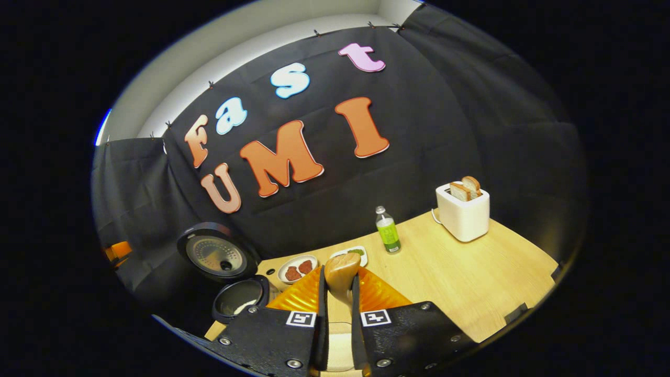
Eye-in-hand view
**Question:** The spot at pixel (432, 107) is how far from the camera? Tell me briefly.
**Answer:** The depth of the spot at pixel (432, 107) is 632mm.

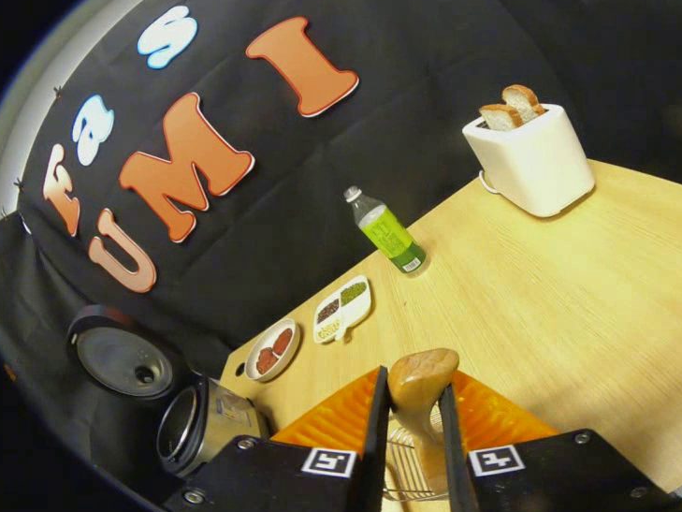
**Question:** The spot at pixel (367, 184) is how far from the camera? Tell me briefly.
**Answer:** The depth of the spot at pixel (367, 184) is 729mm.

